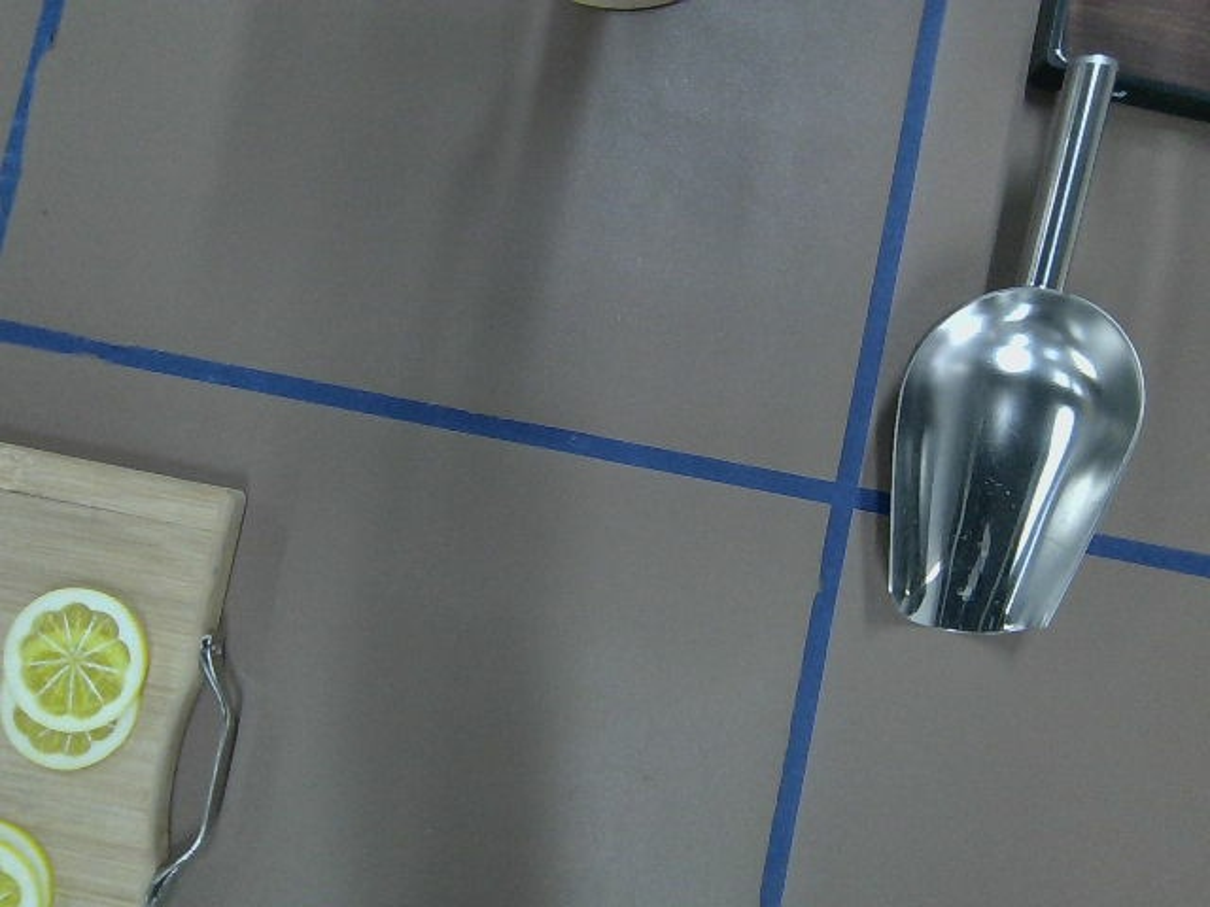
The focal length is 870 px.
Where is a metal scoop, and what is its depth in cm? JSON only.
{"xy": [1018, 420], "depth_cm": 35.0}
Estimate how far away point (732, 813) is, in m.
0.382
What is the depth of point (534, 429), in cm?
39.1
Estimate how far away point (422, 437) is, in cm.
39.0
